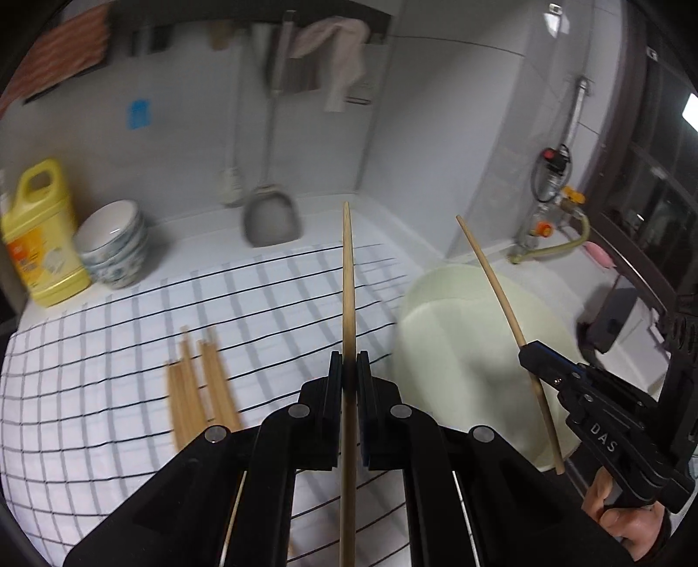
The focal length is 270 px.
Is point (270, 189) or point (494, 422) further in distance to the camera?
point (270, 189)

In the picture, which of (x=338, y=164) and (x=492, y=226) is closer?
(x=492, y=226)

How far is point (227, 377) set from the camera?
0.833 feet

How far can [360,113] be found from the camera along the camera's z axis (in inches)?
16.97

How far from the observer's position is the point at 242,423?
223 mm

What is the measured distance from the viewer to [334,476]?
0.670 ft

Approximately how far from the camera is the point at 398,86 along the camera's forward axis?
38.0 centimetres

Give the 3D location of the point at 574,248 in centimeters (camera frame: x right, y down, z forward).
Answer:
(52.1, -10.0, 44.6)

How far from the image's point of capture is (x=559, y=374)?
12.5cm

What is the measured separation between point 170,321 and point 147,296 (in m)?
0.055

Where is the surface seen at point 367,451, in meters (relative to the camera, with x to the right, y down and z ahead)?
(0.006, 0.046, 0.067)

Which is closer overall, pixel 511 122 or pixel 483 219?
pixel 511 122

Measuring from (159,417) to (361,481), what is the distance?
21.0 cm

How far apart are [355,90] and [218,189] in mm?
280

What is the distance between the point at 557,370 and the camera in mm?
128

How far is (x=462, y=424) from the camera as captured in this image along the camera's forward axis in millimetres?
243

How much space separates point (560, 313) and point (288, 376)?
1.917ft
